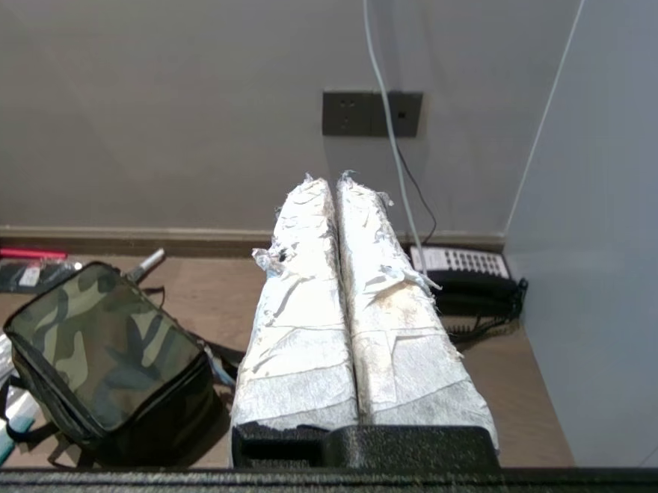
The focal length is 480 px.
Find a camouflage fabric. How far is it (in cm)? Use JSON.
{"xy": [115, 348], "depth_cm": 73.8}
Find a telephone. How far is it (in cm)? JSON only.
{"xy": [481, 293], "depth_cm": 96.7}
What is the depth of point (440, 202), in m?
1.023
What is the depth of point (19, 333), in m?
0.770
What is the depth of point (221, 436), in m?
0.812
